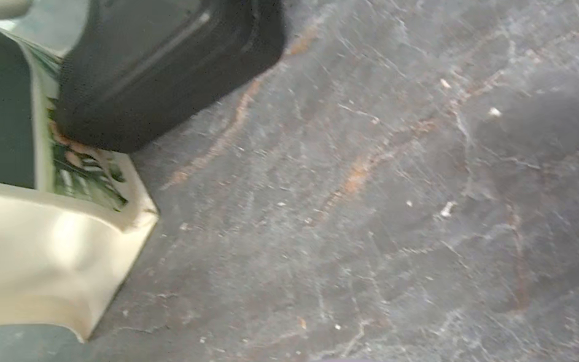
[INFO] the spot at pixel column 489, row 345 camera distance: 16.4 cm
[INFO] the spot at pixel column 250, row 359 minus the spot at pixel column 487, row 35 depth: 5.9 cm
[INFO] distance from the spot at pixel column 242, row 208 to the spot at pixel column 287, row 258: 5.2 cm
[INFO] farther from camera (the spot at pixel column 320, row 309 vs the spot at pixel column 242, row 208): The spot at pixel column 242, row 208
